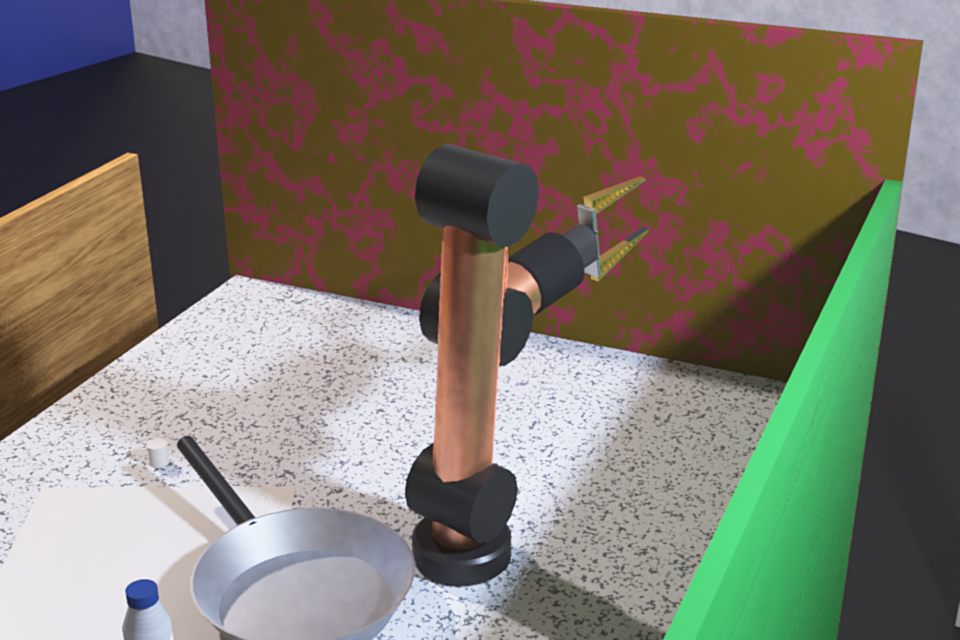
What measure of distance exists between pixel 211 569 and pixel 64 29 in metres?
4.501

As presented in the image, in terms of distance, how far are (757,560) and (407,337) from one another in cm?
96.9

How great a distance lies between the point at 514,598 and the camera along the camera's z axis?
59.22 inches

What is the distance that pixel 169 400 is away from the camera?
1893mm

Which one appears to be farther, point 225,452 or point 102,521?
point 225,452

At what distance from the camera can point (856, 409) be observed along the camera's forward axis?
1.738 m

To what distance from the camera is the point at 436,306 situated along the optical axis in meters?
1.492

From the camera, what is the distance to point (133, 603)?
1287mm

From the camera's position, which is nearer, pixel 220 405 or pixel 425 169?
pixel 425 169

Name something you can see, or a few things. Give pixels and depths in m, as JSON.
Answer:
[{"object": "pan", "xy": [297, 569], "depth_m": 1.544}]

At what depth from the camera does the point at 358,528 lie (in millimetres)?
1566

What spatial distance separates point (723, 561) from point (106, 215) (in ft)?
4.787

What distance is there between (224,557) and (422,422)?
39.5 centimetres

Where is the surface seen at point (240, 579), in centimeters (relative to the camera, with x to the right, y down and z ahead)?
(-26.6, 28.8, 152.8)

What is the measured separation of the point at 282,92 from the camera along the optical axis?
6.803ft

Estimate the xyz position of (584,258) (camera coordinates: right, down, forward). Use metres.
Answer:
(0.121, -0.071, 1.593)

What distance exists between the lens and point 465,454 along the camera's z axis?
1475mm

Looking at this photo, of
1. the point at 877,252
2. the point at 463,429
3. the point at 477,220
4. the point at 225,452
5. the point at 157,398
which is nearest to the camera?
the point at 477,220
